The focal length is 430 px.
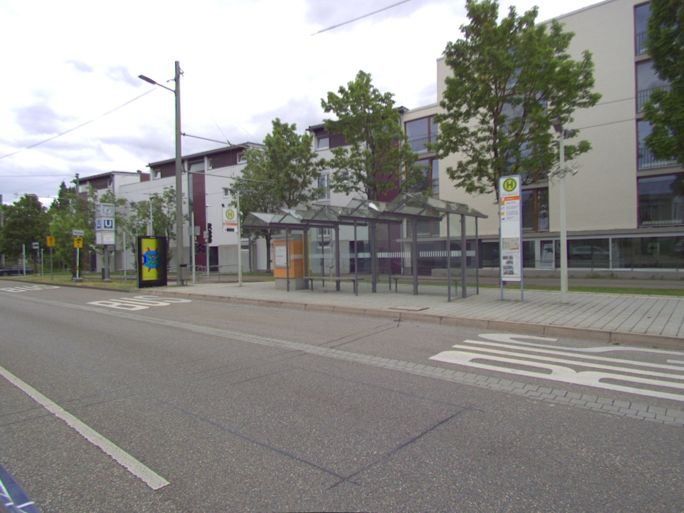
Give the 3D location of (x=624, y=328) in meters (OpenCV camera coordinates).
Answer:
(4.70, 1.17, 7.27)

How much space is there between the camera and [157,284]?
19668 mm

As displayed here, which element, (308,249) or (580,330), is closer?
(580,330)

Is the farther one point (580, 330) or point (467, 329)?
point (467, 329)

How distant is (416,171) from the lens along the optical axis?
21727 millimetres

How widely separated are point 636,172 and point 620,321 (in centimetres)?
1677

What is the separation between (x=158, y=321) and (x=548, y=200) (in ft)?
76.9

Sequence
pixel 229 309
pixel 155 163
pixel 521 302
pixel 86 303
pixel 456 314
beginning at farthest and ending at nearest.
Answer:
pixel 155 163
pixel 86 303
pixel 229 309
pixel 521 302
pixel 456 314

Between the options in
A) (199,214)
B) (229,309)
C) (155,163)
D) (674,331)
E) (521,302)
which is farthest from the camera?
(155,163)

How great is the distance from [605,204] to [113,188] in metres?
46.5

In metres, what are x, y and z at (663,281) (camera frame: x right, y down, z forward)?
(13.31, 1.03, 18.13)

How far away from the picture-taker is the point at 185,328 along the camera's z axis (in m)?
9.65

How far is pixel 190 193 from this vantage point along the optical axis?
41.0 metres

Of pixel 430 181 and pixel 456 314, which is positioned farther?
pixel 430 181

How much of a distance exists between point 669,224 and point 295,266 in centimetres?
1771

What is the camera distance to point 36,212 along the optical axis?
53.8m

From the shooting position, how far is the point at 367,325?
9134mm

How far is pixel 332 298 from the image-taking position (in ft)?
41.9

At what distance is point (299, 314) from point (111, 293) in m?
12.3

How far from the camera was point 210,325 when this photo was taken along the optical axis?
977 cm

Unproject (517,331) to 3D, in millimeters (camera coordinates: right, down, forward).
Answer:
(3201, 1324, 7887)

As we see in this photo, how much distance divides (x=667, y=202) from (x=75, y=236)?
32.9 m

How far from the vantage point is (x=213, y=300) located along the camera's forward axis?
46.6 ft
